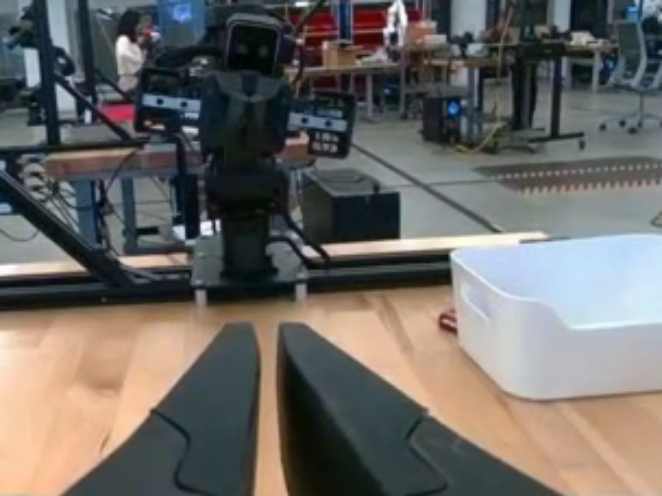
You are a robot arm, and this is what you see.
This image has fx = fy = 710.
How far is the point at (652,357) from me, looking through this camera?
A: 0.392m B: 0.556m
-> B
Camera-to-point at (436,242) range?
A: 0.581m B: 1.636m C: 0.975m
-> C
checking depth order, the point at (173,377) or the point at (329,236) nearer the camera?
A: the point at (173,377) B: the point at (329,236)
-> A
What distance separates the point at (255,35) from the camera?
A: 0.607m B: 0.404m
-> A
